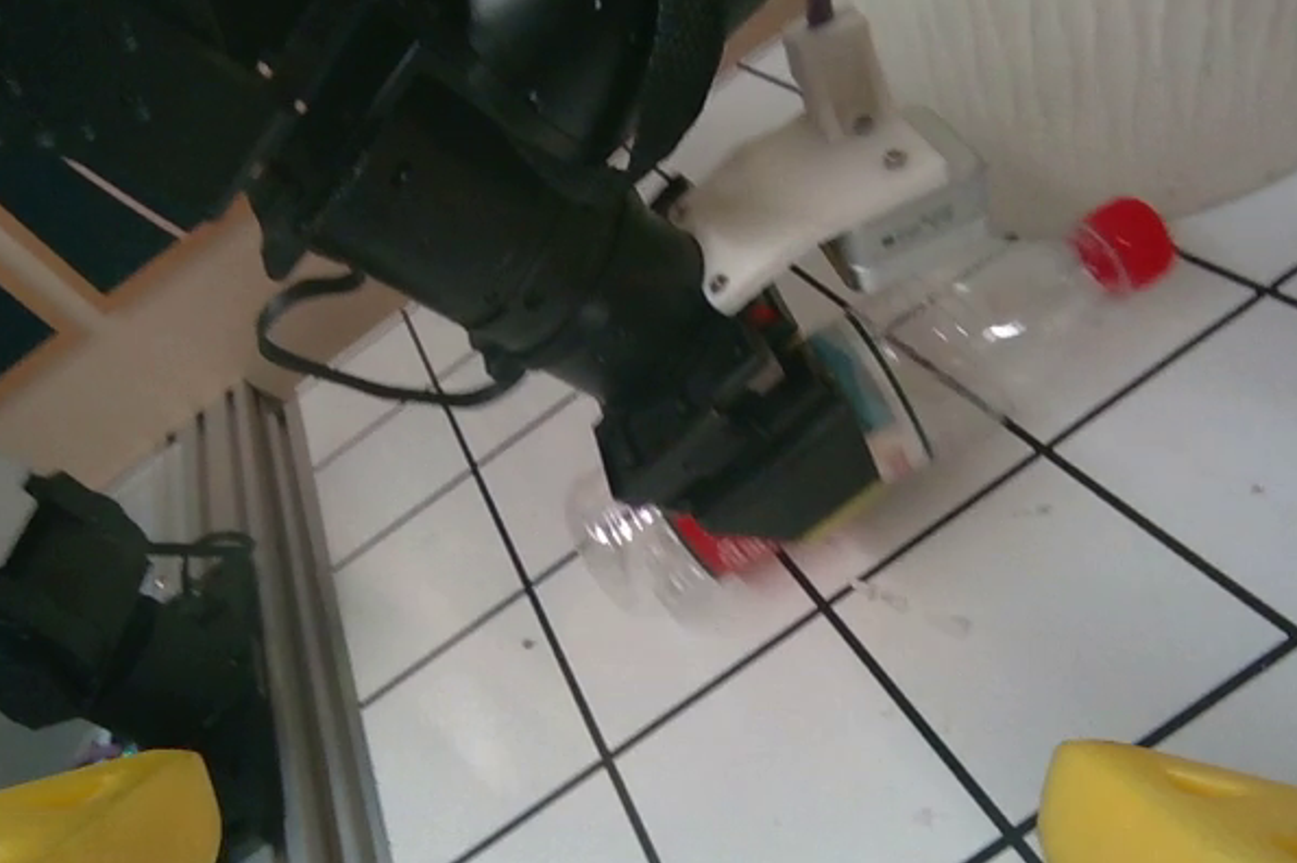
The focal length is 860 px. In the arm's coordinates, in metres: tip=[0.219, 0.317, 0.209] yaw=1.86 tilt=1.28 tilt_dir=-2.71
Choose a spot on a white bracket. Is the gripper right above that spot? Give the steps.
White bracket: pixel (827, 162)
Spot straight below the gripper: below the image
Error right in the image ≈ 0.046 m
Error up in the image ≈ 0.174 m
Image right, in the arm's axes = (cos(yaw), sin(yaw)) = (cos(1.86), sin(1.86)) = (-0.285, 0.958)
Image up, in the arm's axes = (-sin(yaw), cos(yaw)) = (-0.958, -0.285)
Move = error right * image right + error up * image up = 0.046 * (-0.285, 0.958) + 0.174 * (-0.958, -0.285) = (-0.180, -0.006) m
Target = tip + move = (0.219, 0.317) + (-0.180, -0.006) = (0.039, 0.311) m
Distance to move = sqrt((-0.180)^2 + (-0.006)^2) = 0.180 m
Lined up (within 0.02 m)? 0.180 >= 0.02, so no
